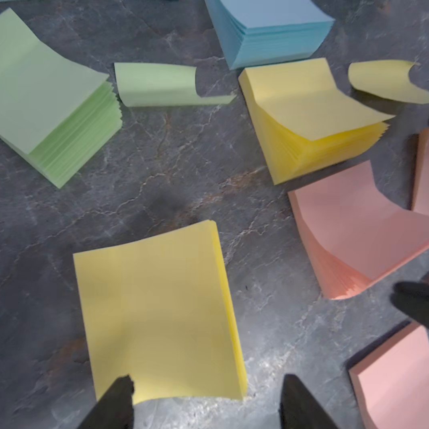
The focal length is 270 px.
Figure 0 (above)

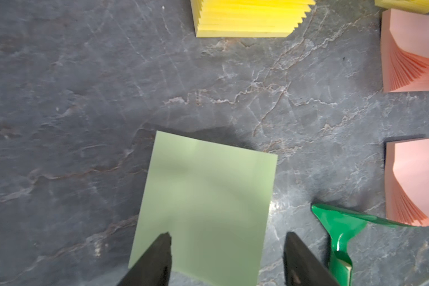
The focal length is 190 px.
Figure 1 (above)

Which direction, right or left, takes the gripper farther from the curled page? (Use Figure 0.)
right
